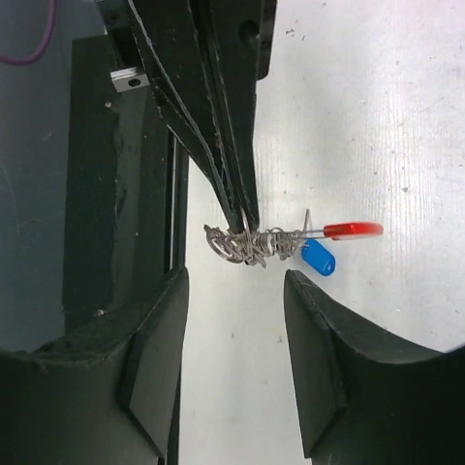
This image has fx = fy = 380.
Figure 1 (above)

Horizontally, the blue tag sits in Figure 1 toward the right.
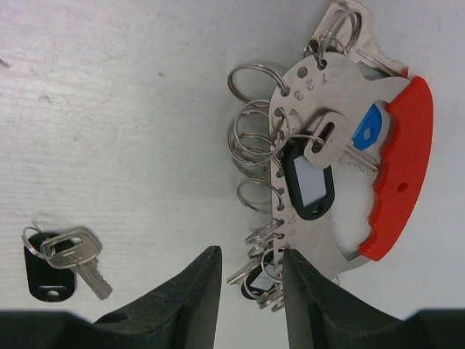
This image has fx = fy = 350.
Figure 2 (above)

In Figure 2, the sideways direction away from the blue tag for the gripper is left.
